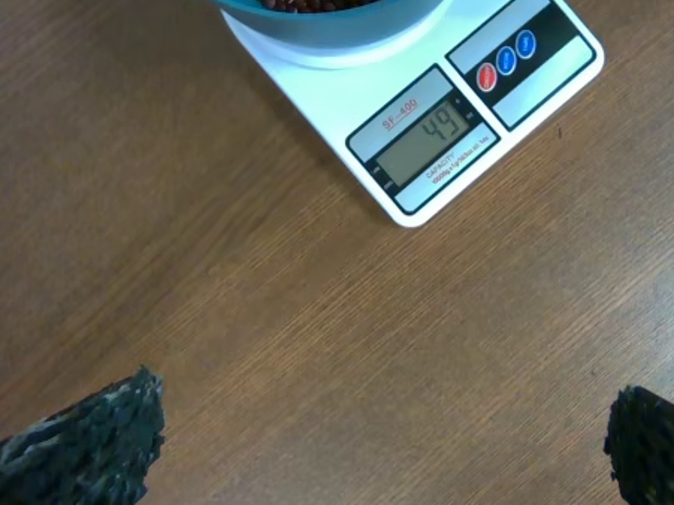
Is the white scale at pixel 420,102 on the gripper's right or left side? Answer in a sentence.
With respect to the fingers, the white scale at pixel 420,102 is located on the right.
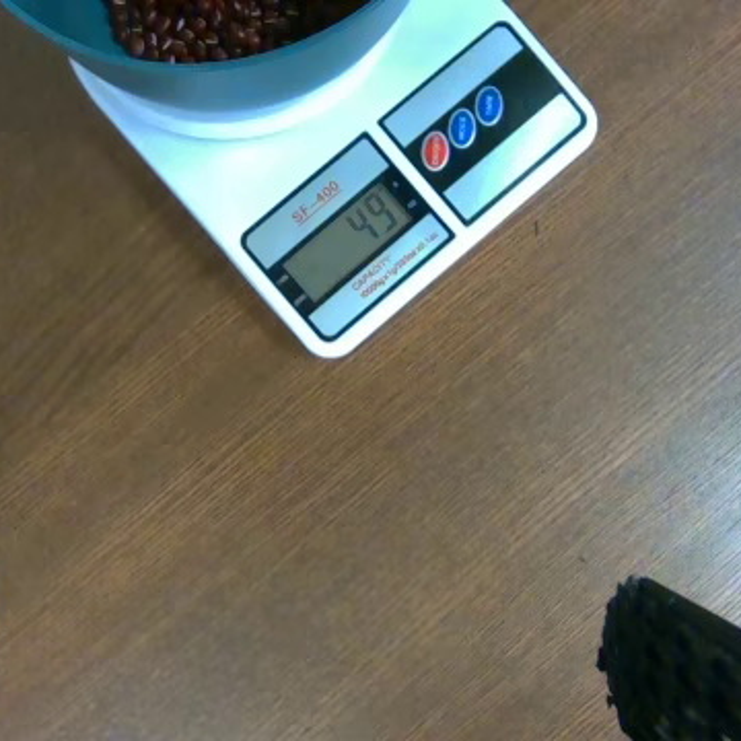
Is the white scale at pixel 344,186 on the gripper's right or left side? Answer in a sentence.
With respect to the fingers, the white scale at pixel 344,186 is located on the right.
